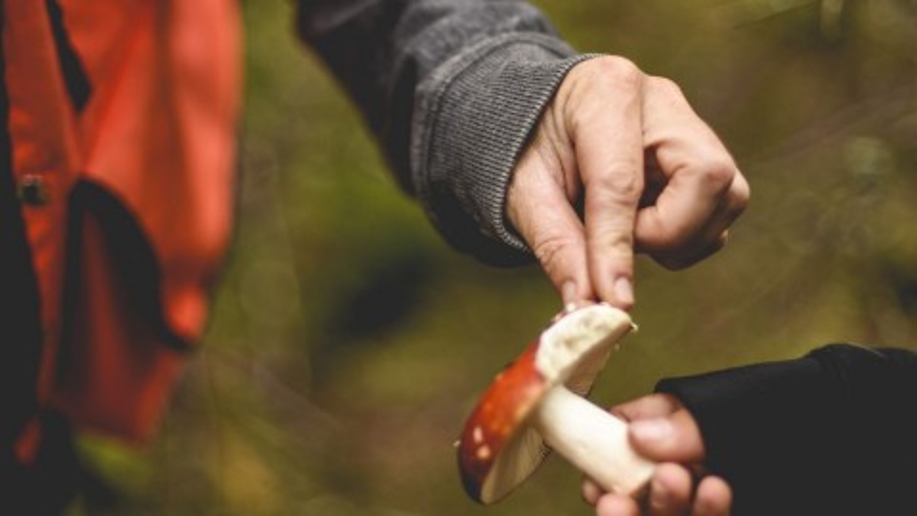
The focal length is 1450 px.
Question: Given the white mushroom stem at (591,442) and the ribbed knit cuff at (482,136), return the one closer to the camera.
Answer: That would be the white mushroom stem.

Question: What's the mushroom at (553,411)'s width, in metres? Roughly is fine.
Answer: I'd estimate 0.08 m.

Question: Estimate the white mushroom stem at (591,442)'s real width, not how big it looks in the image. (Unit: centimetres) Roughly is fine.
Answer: Looks like 2 cm.

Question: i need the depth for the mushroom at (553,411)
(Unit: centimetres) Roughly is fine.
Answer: Approximately 50 cm.

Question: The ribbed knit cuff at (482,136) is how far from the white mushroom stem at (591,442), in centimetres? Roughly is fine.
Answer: I'd say 15 cm.

